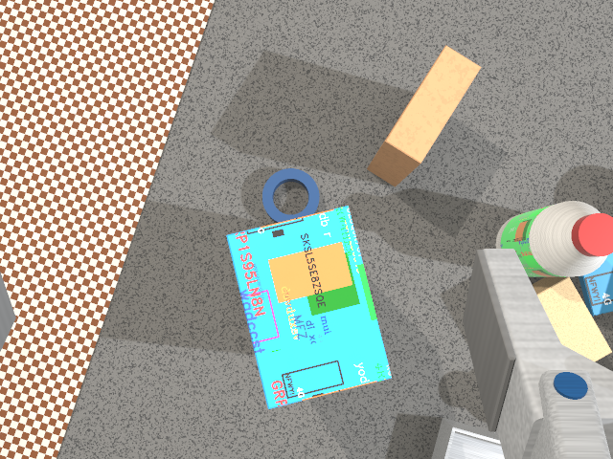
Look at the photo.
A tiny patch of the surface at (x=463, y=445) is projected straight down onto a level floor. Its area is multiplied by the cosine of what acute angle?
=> 0 deg
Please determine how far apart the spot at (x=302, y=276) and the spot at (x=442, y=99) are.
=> 20.2 cm
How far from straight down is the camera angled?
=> 4 deg
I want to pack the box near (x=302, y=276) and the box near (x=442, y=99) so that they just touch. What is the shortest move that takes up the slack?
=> 6.9 cm
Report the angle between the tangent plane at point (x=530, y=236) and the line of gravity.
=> 0 deg
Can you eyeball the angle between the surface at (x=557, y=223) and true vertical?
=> 27 deg
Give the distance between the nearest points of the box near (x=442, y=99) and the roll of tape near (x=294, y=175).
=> 4.9 cm
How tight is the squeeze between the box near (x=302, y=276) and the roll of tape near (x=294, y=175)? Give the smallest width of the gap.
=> 1.3 cm
